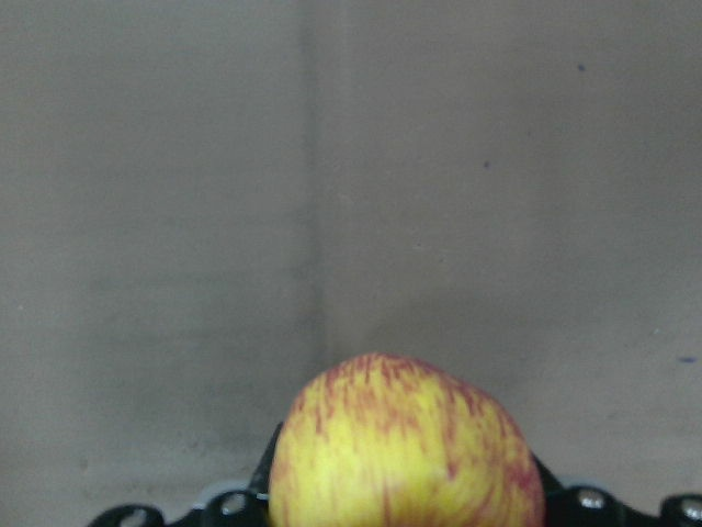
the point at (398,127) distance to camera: 0.176m
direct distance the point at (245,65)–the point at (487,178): 0.092m
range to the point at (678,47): 0.177m
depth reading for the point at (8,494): 0.180m
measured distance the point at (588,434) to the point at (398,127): 0.127m
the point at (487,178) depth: 0.177m
